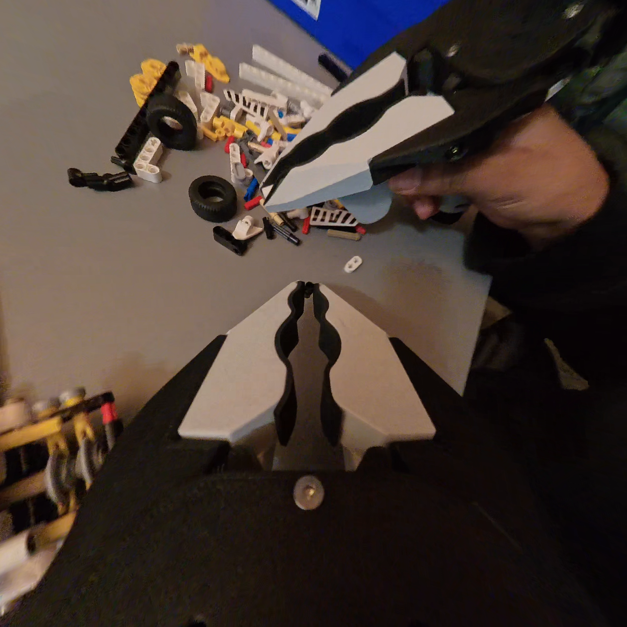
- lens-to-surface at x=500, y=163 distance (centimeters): 14.0
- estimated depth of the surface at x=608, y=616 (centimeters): 11.7
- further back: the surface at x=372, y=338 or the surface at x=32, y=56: surface at x=32, y=56
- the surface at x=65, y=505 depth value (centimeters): 9.1
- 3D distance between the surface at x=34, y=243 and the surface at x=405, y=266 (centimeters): 24.0
